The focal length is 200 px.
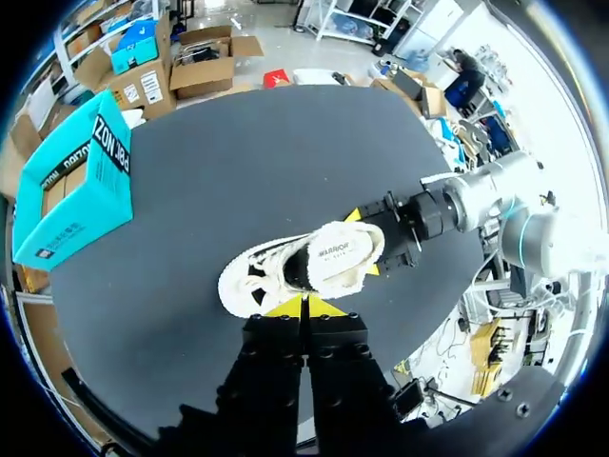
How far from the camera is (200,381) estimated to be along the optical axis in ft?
0.711

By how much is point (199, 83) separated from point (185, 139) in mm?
1079

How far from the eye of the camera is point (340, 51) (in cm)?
188.1

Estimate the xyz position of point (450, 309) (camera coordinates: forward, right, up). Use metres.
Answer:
(0.374, 0.360, -0.217)

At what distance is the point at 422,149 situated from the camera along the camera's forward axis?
49.5 cm

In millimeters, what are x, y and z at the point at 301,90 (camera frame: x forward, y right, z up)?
(431, -14, 336)

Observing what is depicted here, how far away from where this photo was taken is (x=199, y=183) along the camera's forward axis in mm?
307

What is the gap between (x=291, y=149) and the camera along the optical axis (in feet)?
1.216

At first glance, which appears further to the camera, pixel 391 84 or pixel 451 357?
pixel 451 357

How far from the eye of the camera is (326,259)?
1.010 ft

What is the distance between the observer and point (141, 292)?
0.232 meters

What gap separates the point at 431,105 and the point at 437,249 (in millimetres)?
1115

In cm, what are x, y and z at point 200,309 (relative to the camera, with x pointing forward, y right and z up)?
(25.6, -16.2, -13.2)

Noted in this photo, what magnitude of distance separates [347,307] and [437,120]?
1.288 m

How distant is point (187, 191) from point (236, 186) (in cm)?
8.8

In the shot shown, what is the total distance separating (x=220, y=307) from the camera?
26.5 cm

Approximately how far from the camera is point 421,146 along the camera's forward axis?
1.632 ft

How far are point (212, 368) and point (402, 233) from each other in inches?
15.26

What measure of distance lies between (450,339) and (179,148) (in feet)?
6.969

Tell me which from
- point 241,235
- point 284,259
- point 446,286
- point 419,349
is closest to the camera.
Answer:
point 284,259

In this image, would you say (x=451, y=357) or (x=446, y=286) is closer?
(x=446, y=286)

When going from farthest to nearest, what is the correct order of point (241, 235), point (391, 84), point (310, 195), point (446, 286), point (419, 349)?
point (419, 349), point (391, 84), point (446, 286), point (310, 195), point (241, 235)

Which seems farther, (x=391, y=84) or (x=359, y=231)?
(x=391, y=84)
